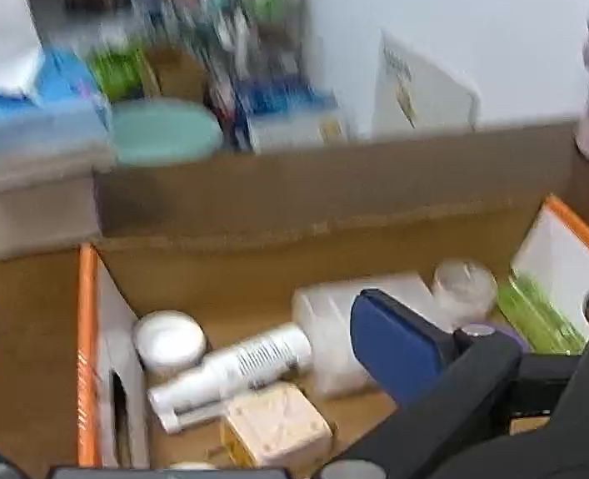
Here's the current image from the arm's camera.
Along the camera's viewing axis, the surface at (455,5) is 125.1cm out.
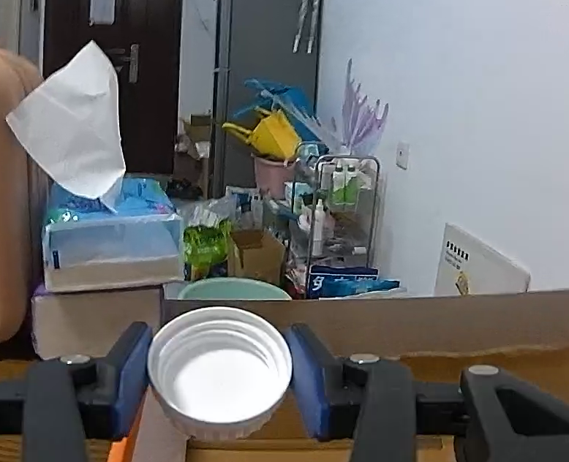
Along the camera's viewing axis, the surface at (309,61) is 290.5cm out.
